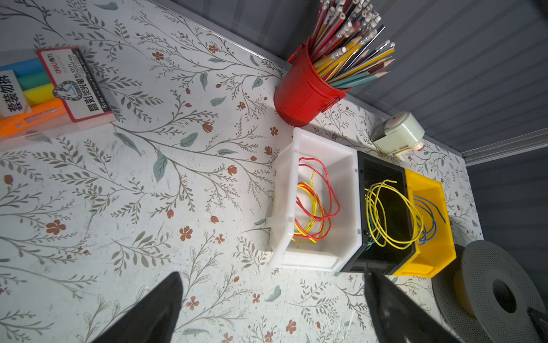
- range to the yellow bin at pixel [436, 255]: 384 mm.
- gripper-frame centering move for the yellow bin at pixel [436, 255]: Right: 329 mm, down: 224 mm.
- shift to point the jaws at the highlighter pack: Left: 248 mm, up: 60 mm.
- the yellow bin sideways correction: Right: 329 mm.
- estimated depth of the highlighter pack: 217 mm.
